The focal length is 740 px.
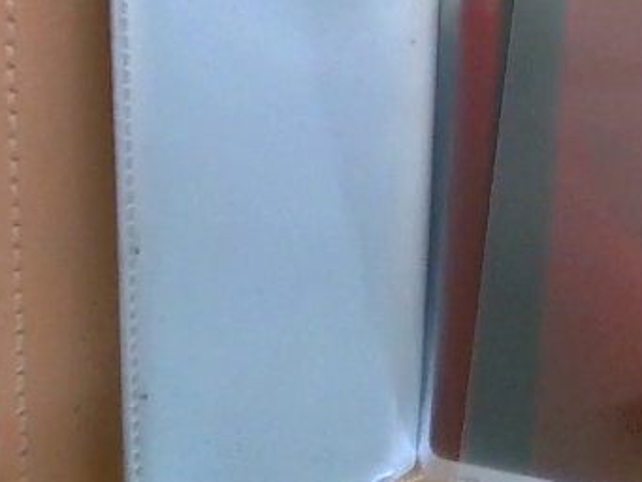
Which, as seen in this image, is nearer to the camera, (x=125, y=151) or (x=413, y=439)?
(x=125, y=151)

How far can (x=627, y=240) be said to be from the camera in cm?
11.3

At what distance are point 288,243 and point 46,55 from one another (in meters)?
0.042

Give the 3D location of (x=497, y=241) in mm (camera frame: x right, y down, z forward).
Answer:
(30, 0, 124)

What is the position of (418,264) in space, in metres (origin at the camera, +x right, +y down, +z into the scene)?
(0.017, 0.004, 0.128)

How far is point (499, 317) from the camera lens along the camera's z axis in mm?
126

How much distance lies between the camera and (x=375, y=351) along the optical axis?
0.412 ft

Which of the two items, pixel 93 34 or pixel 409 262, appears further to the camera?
pixel 409 262

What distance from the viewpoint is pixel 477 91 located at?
12.1 centimetres

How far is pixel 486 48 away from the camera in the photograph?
119 mm

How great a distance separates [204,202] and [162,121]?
1.2 cm

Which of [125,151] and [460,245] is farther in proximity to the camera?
[460,245]

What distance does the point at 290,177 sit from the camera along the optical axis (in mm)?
109

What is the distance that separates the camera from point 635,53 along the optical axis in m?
0.107

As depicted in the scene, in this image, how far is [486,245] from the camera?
0.125 m

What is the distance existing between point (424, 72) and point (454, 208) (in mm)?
23

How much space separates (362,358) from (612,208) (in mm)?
47

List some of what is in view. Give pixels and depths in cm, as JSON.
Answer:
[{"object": "dark red card", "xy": [622, 215], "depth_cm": 11.3}]
